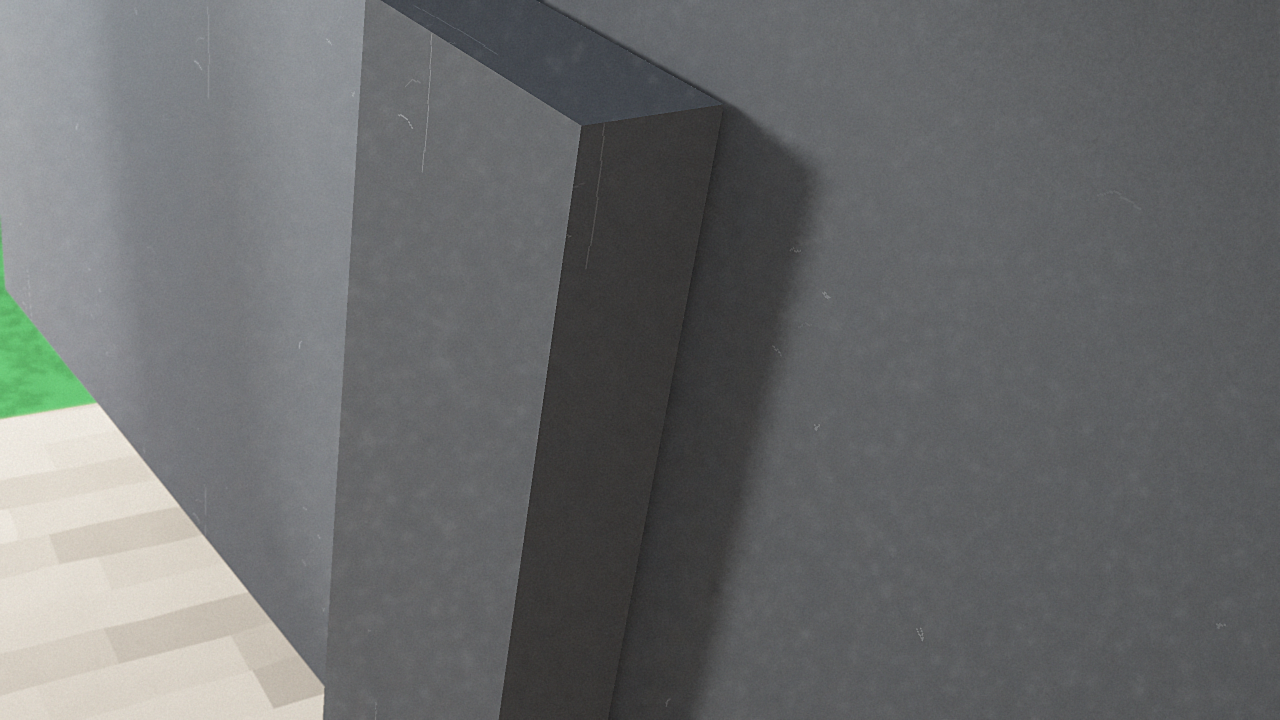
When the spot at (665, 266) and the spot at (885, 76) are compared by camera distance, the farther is the spot at (665, 266).
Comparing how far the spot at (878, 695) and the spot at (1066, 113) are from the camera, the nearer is the spot at (1066, 113).
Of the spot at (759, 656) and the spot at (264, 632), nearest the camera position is the spot at (759, 656).
